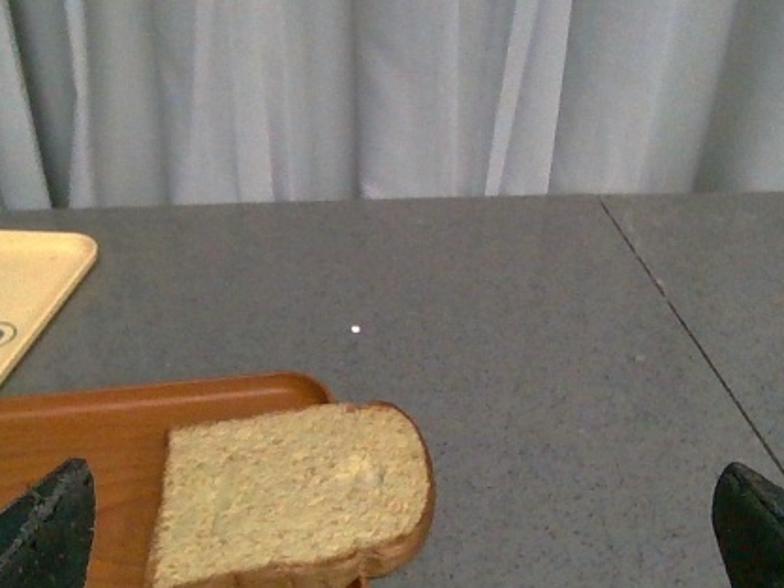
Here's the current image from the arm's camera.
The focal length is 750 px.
**I want to know the distance between the gripper fingertips and the squarish brown bread slice. Tell me briefly.**
From the fingertips, the distance to the squarish brown bread slice comes to 28.3 cm.

